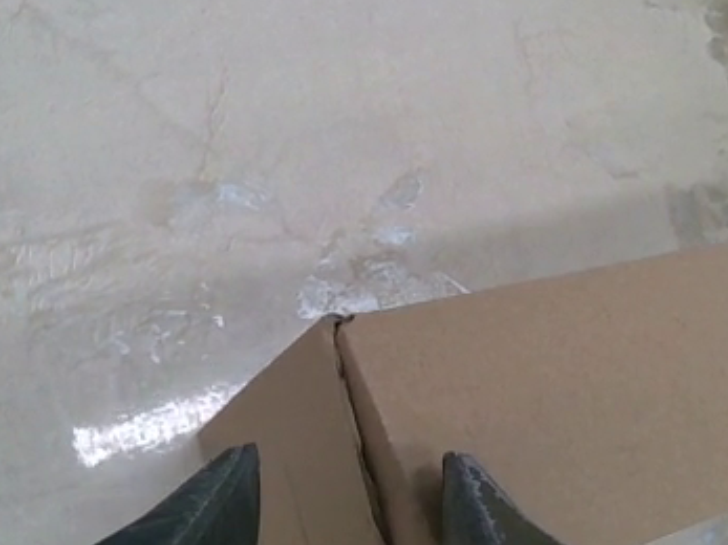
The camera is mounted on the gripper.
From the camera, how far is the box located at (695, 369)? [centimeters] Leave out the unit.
18.7
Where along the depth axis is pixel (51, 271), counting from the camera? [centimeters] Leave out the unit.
32.7
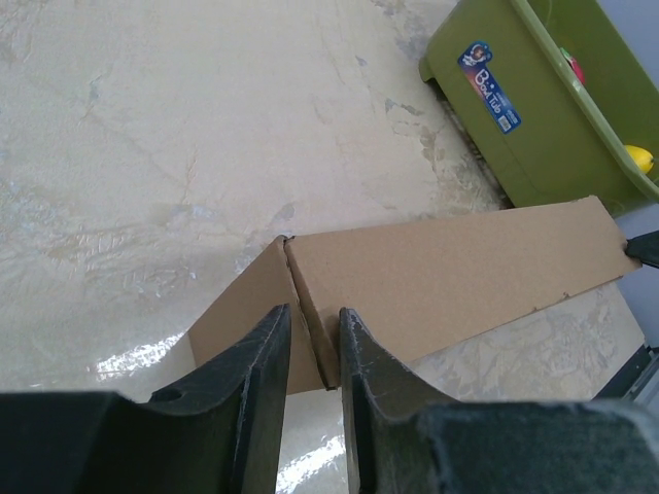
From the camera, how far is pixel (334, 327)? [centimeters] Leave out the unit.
15.1
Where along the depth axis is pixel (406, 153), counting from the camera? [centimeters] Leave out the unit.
50.6
